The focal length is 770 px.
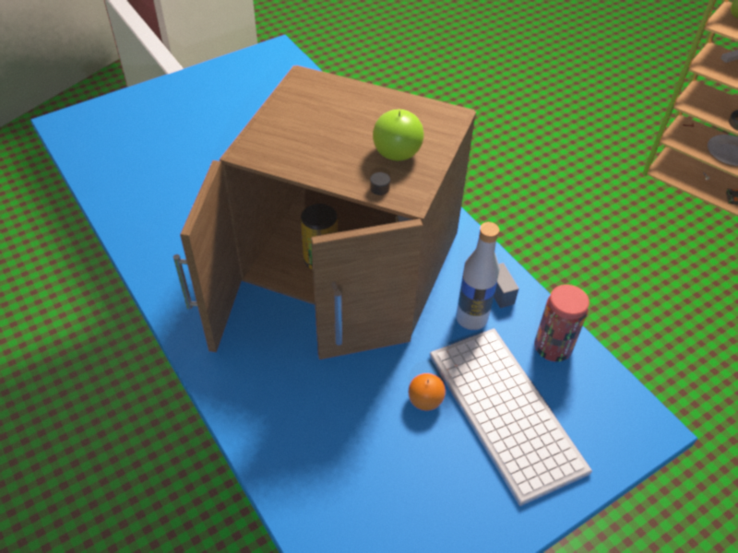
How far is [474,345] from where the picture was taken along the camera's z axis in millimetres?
1340

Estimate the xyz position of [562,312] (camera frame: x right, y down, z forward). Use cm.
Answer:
(31.2, 5.9, 123.9)

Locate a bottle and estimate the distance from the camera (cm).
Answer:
[479, 280], 127.8 cm

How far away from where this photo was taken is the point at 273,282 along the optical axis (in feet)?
4.707

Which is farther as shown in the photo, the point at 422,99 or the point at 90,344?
the point at 90,344

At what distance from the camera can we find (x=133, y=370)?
2.383 metres

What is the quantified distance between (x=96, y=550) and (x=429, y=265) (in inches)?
51.44

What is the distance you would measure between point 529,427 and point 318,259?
17.44 inches

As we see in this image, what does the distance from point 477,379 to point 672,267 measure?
5.464 feet

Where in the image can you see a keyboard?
[509,417]

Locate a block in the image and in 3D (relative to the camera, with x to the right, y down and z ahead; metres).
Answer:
(505, 288), at (0.247, 0.022, 1.385)

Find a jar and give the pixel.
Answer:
(561, 323)

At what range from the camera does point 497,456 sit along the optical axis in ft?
3.957

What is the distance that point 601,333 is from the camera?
98.67 inches

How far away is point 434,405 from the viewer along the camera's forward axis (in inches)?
48.95

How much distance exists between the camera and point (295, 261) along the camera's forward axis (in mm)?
1470

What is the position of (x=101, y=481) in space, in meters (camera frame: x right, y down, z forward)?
(-0.747, 0.574, 2.144)

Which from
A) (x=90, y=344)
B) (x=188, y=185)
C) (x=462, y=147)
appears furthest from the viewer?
(x=90, y=344)

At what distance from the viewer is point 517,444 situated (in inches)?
48.04

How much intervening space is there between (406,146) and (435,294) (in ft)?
1.166

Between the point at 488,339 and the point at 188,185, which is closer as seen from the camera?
the point at 488,339
